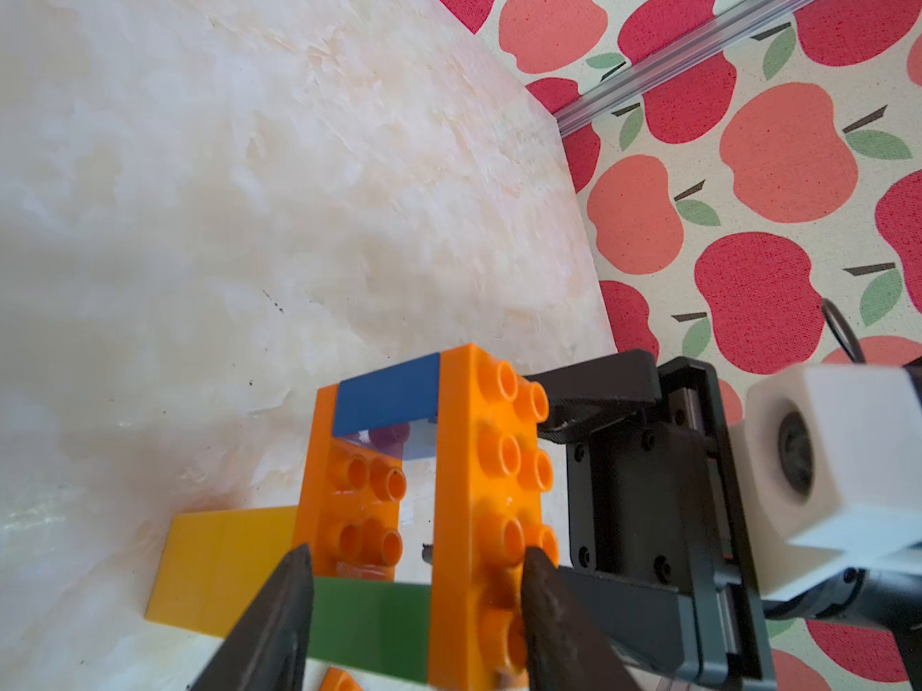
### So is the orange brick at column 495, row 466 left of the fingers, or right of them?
right

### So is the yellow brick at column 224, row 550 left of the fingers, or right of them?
left

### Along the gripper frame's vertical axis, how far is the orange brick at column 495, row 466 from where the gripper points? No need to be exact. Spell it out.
up: twenty-two millimetres

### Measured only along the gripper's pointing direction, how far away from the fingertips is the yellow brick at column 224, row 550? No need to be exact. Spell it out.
thirty-four millimetres

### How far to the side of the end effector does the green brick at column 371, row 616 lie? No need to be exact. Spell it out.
left: eight millimetres

